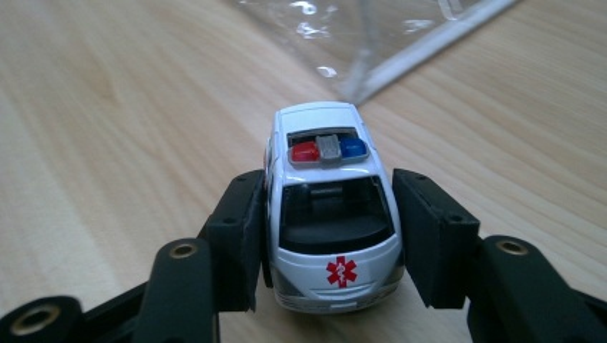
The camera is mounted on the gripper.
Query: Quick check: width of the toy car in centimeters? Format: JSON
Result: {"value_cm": 3.2}
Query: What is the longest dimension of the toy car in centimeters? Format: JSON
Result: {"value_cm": 6.0}
